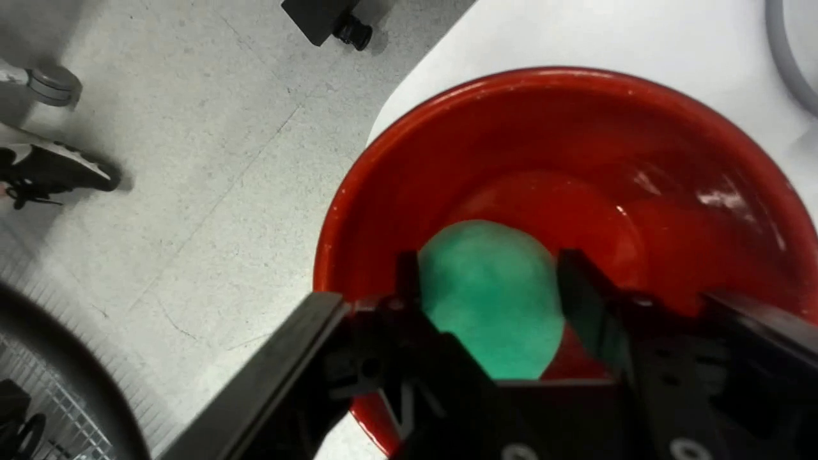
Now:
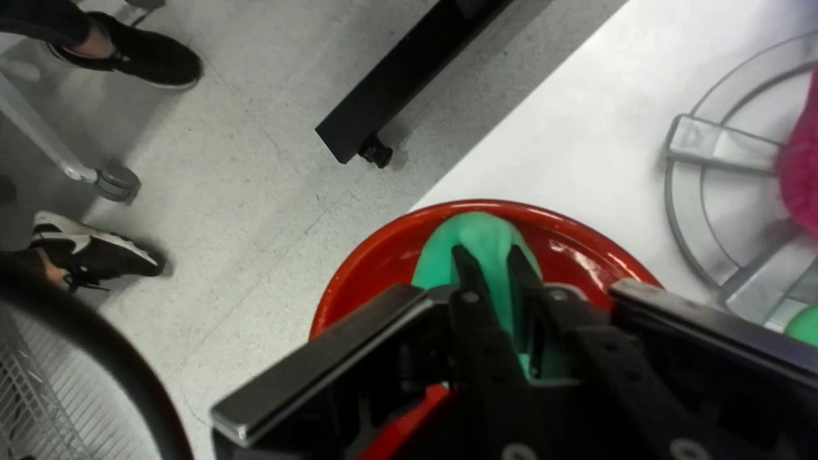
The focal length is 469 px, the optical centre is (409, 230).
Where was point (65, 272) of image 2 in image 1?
[7, 185]
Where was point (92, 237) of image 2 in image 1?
[34, 147]
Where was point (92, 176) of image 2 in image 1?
[22, 77]
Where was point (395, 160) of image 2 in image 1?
[374, 42]
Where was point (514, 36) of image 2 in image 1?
out of view
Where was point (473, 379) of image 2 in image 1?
on the gripper
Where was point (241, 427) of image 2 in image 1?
on the gripper
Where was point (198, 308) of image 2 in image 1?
[167, 220]
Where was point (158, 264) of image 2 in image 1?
[112, 178]
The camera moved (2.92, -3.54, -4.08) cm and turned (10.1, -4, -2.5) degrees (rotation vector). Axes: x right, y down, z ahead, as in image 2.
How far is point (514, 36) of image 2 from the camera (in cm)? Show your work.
Match in image 1: out of view, so can't triangulate
Depth ≈ 69.2 cm
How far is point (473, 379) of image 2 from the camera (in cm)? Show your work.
Match in image 1: it moves with the camera, so can't triangulate
Depth ≈ 8.9 cm
